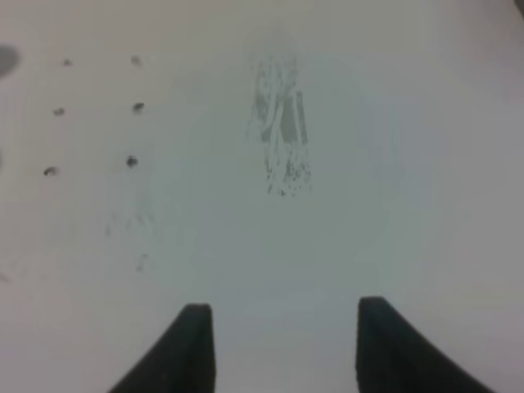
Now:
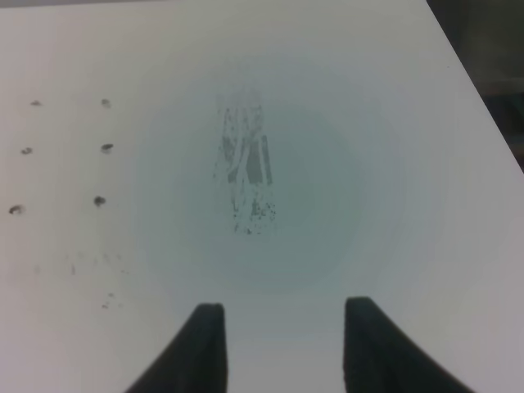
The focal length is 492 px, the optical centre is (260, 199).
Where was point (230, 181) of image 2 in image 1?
[263, 140]
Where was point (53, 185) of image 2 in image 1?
[85, 146]
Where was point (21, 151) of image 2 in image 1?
[54, 112]
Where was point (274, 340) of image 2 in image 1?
[307, 305]
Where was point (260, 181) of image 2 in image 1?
[295, 140]
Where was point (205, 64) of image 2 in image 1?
[238, 15]
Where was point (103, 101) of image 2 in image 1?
[135, 59]
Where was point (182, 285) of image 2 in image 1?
[213, 248]
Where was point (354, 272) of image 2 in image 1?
[394, 236]
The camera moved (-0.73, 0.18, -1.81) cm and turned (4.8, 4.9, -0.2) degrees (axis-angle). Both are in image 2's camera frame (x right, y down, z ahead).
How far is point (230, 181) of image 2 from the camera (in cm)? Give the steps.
Same point in image 1: (263, 140)
Lens distortion: small
With the camera's turn undone = (263, 140) rotated by (-4.8, -4.9, 0.2) degrees = (221, 181)
Parallax in x = 221 - 230 = -9 px, too small to triangulate
Depth ≈ 46.7 cm
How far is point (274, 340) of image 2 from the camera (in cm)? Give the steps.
Same point in image 1: (307, 305)
Lens distortion: small
With the camera's turn undone = (307, 305) rotated by (-4.8, -4.9, 0.2) degrees = (265, 349)
Parallax in x = 265 - 274 = -9 px, too small to triangulate
Depth ≈ 37.1 cm
